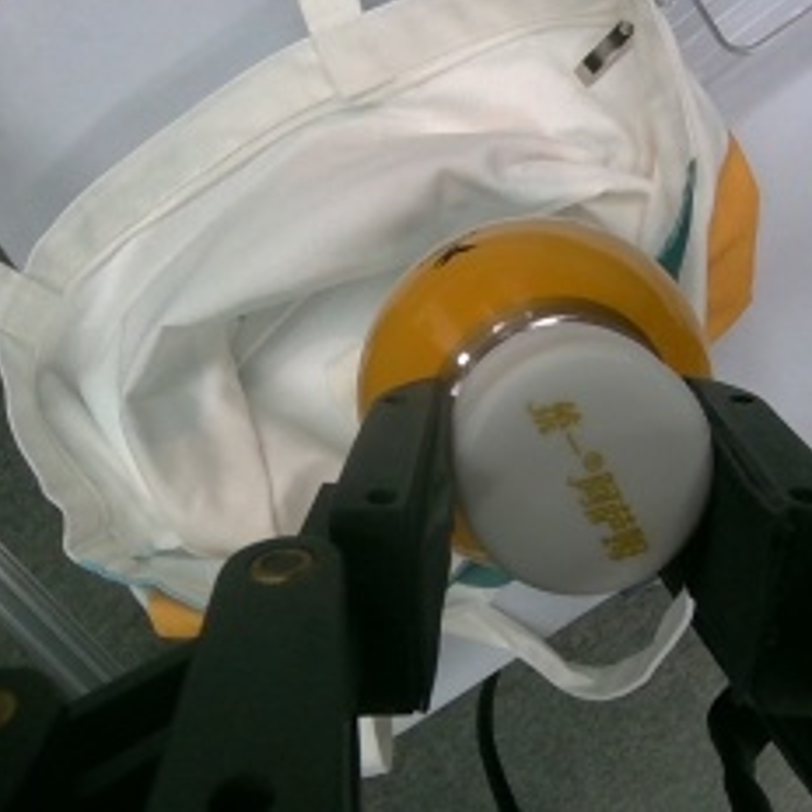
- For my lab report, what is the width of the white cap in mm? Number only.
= 30
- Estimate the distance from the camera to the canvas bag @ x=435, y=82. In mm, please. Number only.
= 317
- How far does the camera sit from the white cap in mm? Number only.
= 90
